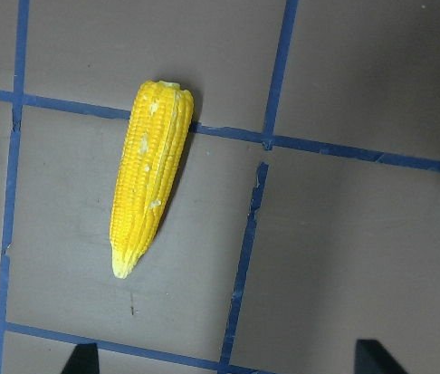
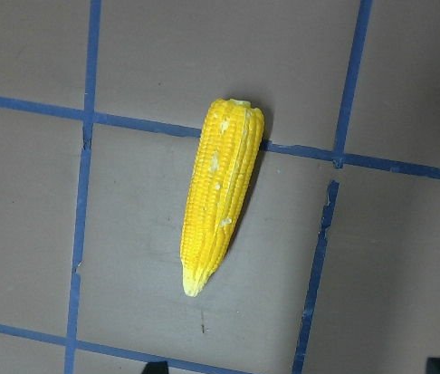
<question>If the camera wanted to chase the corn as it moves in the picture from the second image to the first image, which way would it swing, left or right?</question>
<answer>Left</answer>
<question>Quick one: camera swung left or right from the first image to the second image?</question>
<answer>Left</answer>
